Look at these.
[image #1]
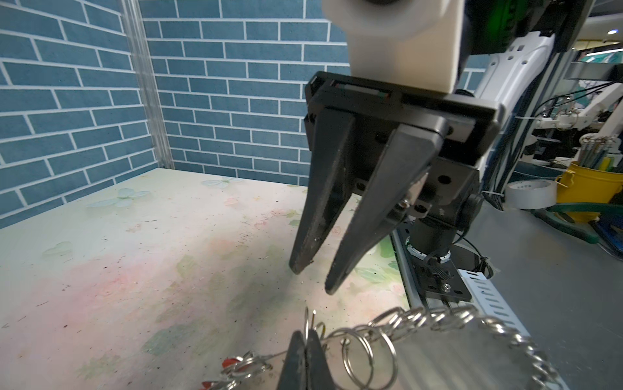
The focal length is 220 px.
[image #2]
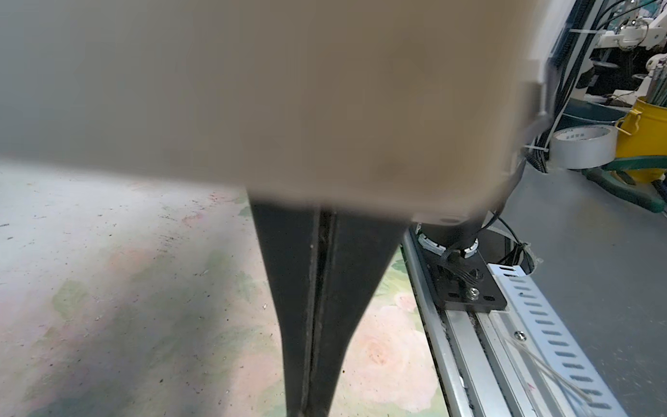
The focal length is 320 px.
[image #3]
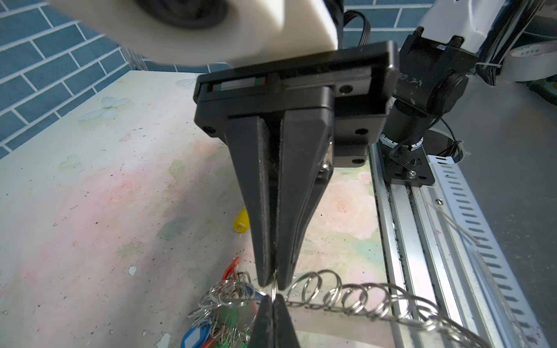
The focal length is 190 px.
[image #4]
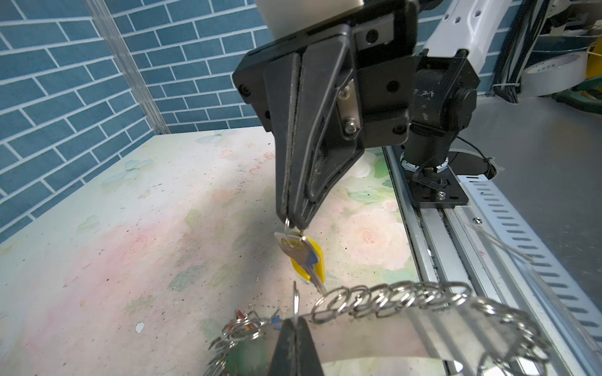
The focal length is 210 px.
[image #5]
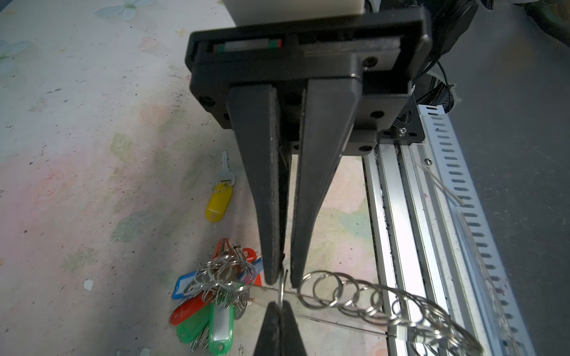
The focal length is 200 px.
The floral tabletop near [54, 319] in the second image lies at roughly 25.7cm from the camera.
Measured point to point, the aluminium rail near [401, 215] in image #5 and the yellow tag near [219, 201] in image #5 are 22.2cm apart.
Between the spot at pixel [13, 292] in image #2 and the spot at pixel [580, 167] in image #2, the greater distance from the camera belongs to the spot at pixel [580, 167] in image #2.
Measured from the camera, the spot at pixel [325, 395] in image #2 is 7.8cm away.
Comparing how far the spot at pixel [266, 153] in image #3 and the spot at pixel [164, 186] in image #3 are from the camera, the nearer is the spot at pixel [266, 153] in image #3.
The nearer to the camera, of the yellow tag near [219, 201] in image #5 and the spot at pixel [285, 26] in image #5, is the spot at pixel [285, 26] in image #5.
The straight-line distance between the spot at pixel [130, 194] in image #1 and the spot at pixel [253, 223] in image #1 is 33.9cm.
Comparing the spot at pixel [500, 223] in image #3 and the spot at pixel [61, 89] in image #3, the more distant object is the spot at pixel [61, 89] in image #3.
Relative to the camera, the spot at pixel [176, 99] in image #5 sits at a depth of 31.6cm.
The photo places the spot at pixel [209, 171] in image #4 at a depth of 47.6cm.
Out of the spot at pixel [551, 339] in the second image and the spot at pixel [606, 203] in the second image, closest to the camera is the spot at pixel [551, 339] in the second image.
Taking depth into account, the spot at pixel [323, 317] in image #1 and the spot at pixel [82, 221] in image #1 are 49.7cm apart.
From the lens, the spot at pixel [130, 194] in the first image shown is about 53.9cm away.
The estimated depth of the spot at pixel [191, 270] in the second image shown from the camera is 32.7cm.
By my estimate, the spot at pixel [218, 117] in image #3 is 9.0cm from the camera.
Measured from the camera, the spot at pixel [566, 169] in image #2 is 65.5cm away.
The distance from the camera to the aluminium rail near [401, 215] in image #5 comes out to 24.3cm.
